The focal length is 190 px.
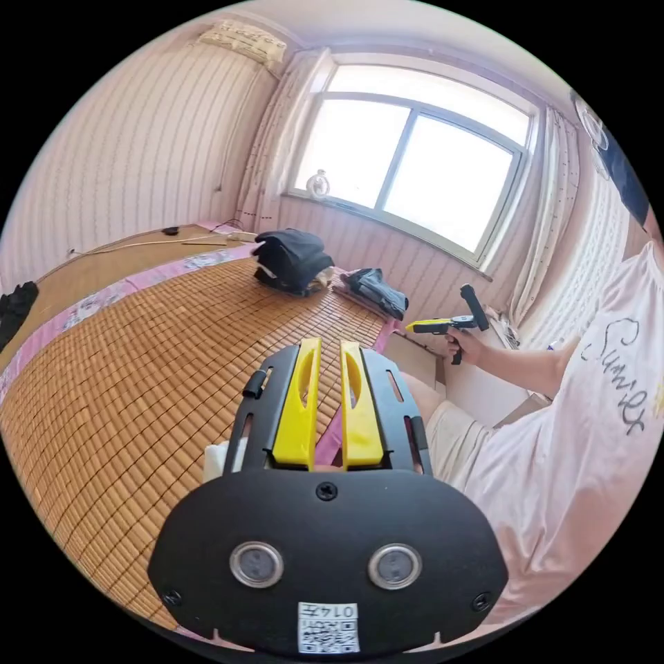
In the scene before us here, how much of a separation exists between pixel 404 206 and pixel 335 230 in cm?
73.0

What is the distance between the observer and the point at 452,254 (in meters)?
1.443

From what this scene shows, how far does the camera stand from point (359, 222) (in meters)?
1.638

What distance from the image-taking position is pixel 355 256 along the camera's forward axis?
5.965 feet

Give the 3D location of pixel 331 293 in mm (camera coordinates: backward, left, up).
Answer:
(-950, 19, 225)

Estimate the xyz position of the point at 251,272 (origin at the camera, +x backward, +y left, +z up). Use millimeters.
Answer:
(-901, 426, 335)

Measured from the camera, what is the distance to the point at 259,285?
32.56 inches

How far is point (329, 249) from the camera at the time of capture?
1.883m

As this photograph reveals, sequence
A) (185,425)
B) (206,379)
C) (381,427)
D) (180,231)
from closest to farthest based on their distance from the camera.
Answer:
1. (381,427)
2. (185,425)
3. (206,379)
4. (180,231)

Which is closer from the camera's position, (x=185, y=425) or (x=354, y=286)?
(x=185, y=425)

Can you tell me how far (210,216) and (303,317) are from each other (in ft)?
6.621

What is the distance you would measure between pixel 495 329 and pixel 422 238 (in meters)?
0.971

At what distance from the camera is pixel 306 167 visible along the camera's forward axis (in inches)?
65.31

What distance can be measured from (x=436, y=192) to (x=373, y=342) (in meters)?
1.725

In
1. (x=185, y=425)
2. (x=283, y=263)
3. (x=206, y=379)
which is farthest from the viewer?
(x=283, y=263)

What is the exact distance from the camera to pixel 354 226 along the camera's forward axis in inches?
65.91

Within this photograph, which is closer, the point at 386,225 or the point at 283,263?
the point at 283,263

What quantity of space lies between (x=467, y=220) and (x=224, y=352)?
212.5 cm

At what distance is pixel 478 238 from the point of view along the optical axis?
141.0 cm

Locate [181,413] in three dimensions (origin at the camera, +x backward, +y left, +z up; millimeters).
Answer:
(-314, 322, -155)

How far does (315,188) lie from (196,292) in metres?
1.643

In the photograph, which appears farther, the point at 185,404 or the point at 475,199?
the point at 475,199

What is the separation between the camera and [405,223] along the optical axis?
1.591 metres
